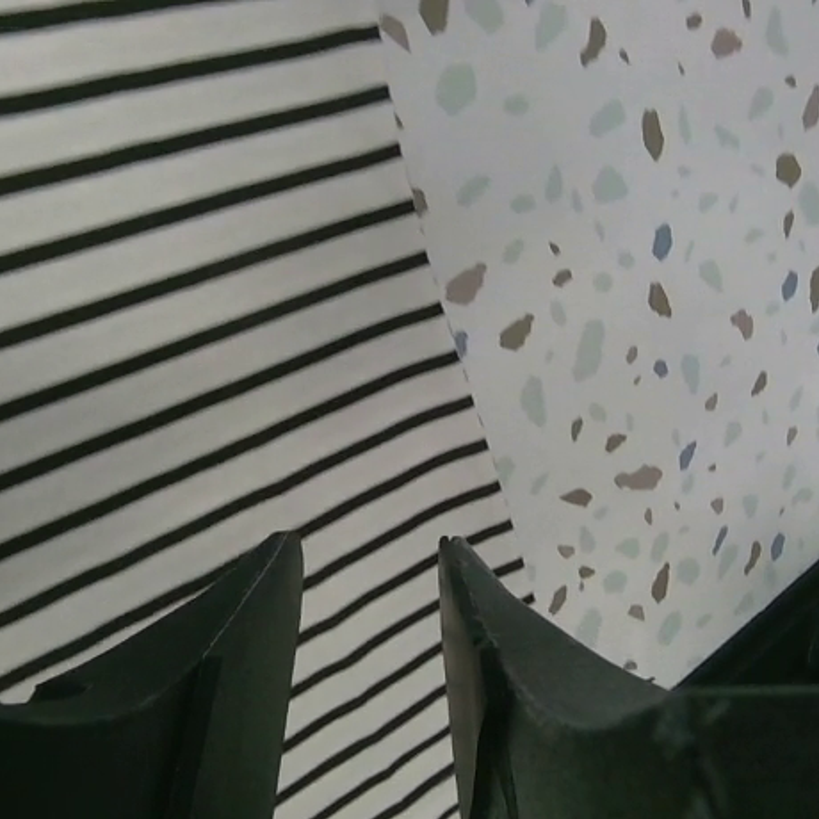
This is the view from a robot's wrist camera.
- right of the claw: the striped cloth located at x=136, y=328?
A: No
B: Yes
- A
- If the end effector travels 2 inches straight along where it's pointed, does it stop short of the striped cloth located at x=136, y=328?
A: Yes
B: No
- A
